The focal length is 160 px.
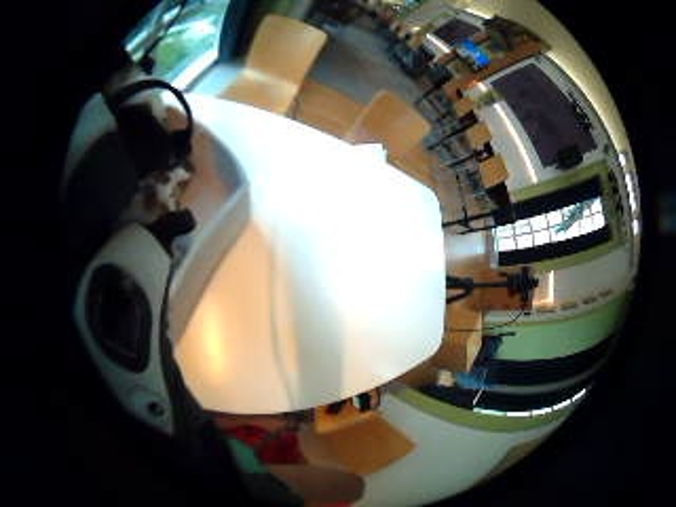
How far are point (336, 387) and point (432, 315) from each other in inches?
15.87

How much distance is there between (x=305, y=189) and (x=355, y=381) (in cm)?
50.5

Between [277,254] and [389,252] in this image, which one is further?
[389,252]

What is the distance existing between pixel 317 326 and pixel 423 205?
557mm

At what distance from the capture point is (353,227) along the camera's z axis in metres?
0.404

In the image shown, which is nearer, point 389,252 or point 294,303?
point 294,303

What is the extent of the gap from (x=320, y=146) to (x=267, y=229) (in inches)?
10.27

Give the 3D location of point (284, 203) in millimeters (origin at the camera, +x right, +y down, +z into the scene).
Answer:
(-127, -86, 325)

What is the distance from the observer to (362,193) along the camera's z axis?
43.4 cm

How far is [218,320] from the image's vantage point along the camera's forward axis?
0.228m

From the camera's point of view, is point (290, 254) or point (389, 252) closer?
point (290, 254)

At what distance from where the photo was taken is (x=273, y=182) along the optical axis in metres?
0.316

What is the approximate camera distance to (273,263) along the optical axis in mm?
299

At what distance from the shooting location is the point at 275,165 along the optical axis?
1.039 ft

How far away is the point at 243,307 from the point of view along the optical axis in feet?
0.844

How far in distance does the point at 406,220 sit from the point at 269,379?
57.1 centimetres

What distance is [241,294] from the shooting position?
261 millimetres

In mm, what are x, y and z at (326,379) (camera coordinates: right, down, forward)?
(-40, 323, 304)

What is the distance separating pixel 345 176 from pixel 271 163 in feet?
0.636

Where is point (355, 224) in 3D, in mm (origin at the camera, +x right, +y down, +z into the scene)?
(33, -49, 408)

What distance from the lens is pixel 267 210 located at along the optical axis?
0.307m
